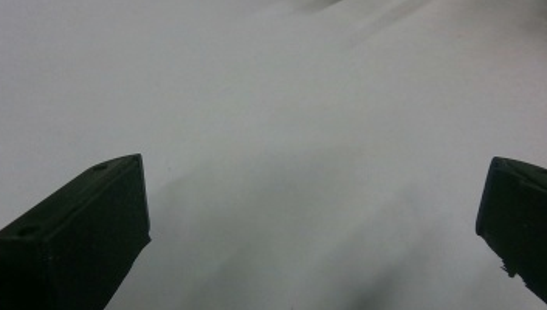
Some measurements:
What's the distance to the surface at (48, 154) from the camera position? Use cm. I'd estimate 15.1 cm.
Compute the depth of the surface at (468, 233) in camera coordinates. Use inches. Roughly 5.2 in from the viewpoint.
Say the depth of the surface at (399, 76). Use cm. 18.3 cm or so.
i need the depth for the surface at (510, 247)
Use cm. About 7.9 cm.
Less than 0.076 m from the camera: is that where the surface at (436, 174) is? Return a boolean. false
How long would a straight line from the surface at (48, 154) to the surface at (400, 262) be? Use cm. About 15.5 cm apart.
